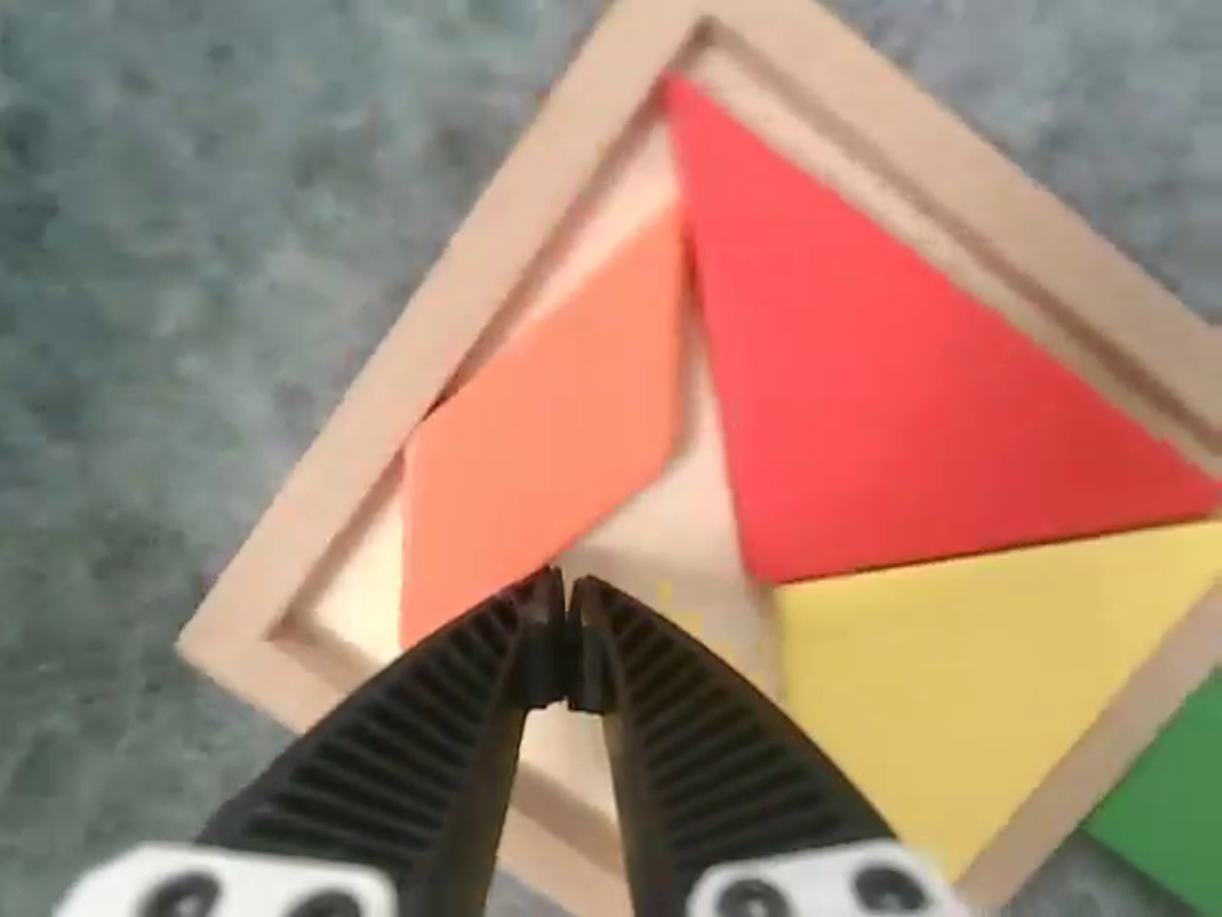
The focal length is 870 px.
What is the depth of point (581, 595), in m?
0.12
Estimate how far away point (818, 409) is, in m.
0.12
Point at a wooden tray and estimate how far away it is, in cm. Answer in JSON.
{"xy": [443, 362], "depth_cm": 12.1}
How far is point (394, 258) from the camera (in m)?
0.12
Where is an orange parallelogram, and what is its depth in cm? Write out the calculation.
Position in the image: (545, 449)
Opposite edges: (485, 361), (614, 507)
Span in pixels = √((614 - 485)² + (507 - 361)²) = 195 px
Real span ≈ 2.8 cm
Distance = focal length × real span / span in pixels = 870 × 2.8 / 195 = 12.5 cm
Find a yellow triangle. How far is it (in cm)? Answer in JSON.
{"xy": [955, 669], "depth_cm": 12.4}
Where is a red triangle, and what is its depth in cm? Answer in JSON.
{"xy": [879, 402], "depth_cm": 11.9}
